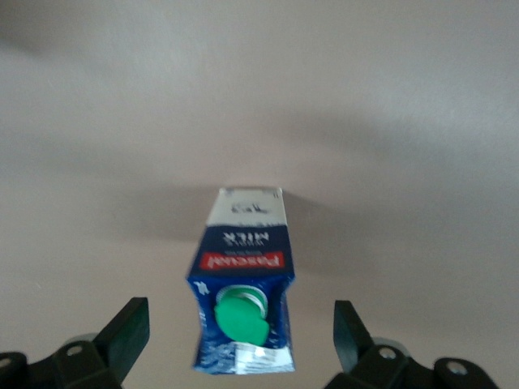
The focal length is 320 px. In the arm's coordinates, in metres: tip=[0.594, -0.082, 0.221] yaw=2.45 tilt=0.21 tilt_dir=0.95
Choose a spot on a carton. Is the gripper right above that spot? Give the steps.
Carton: at (244, 284)
Spot straight below the gripper: (245, 271)
Offset right in the picture ≈ 0.000 m
Offset up in the picture ≈ -0.004 m
Picture right, in the arm's axes = (cos(yaw), sin(yaw)) = (cos(2.45), sin(2.45)) = (-0.770, 0.638)
Picture up, in the arm's axes = (-sin(yaw), cos(yaw)) = (-0.638, -0.770)
Move = offset right * picture right + offset up * picture up = 0.000 * (-0.770, 0.638) + (-0.004) * (-0.638, -0.770) = (0.003, 0.003) m
New position = tip + move = (0.594, -0.082) + (0.003, 0.003) = (0.597, -0.079) m
Length of the move = sqrt(0.003^2 + 0.003^2) = 0.004 m
Lined up (within 0.02 m)? 0.004 < 0.02, so yes
